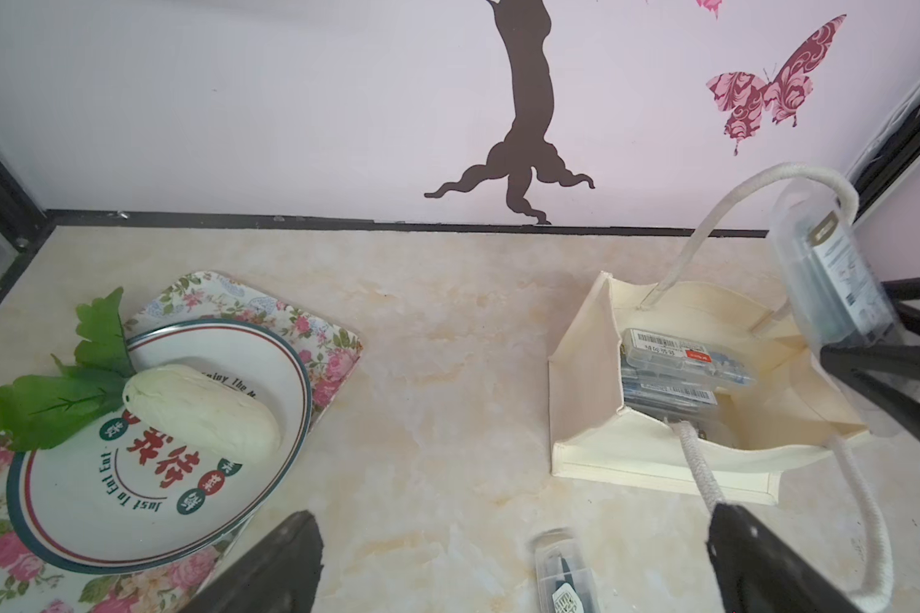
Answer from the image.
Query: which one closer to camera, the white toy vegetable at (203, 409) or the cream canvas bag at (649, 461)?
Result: The closer one is the white toy vegetable.
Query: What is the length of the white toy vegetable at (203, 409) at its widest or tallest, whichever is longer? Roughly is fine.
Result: Roughly 13 cm at its longest.
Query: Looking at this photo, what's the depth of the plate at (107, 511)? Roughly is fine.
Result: Roughly 30 cm.
